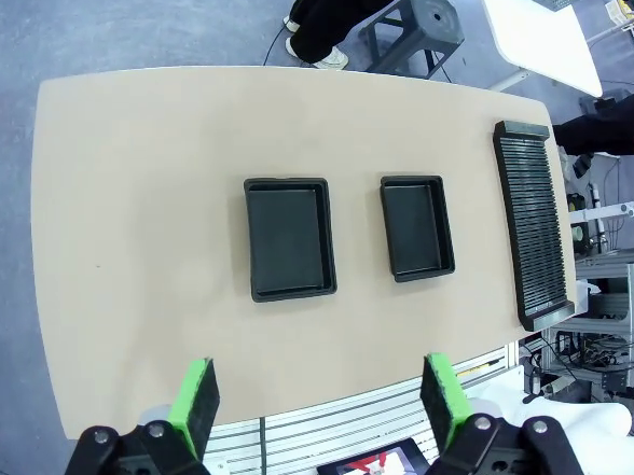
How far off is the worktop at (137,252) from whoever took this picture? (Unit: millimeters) Approximately 549 mm.
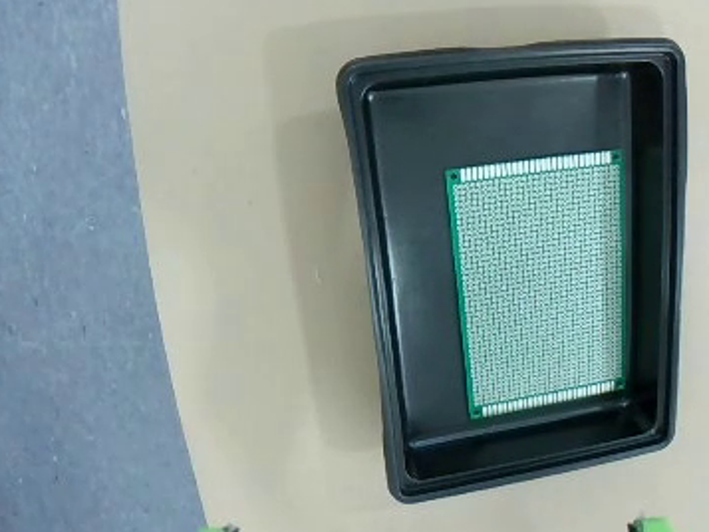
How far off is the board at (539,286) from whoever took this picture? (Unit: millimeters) Approximately 314 mm.
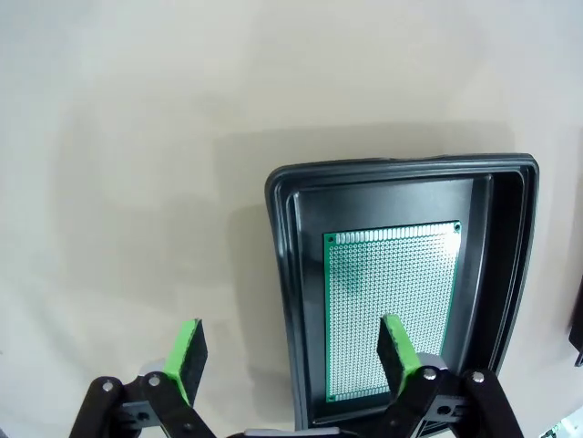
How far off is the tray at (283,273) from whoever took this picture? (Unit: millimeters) Approximately 137 mm.
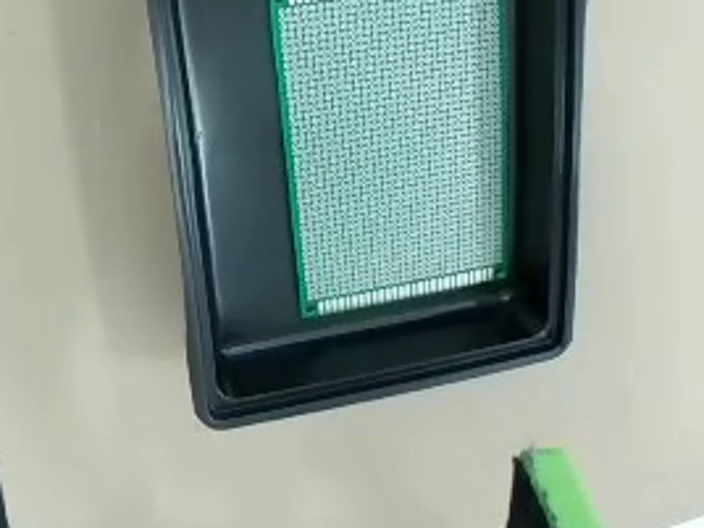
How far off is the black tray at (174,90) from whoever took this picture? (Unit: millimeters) Approximately 264 mm.
